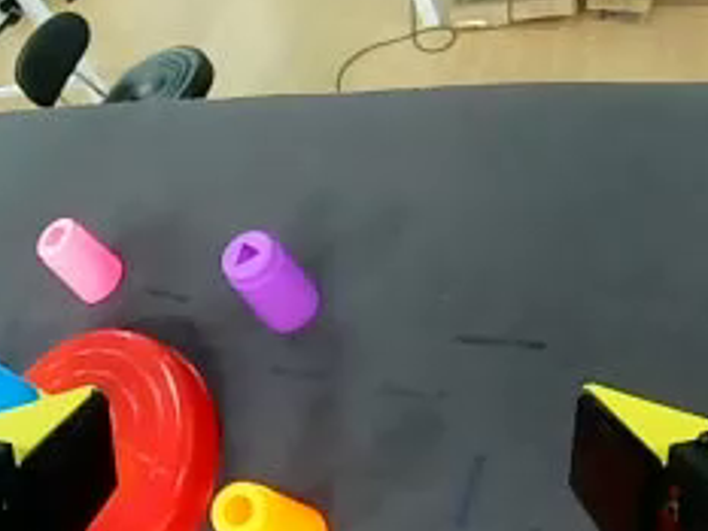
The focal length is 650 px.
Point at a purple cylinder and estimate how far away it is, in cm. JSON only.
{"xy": [262, 271], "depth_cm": 32.0}
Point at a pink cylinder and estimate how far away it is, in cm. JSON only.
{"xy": [74, 253], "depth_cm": 40.4}
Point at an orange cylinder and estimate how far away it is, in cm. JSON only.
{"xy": [268, 526], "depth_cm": 23.0}
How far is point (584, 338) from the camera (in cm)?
28.1
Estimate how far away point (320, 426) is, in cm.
30.3
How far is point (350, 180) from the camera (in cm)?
41.5
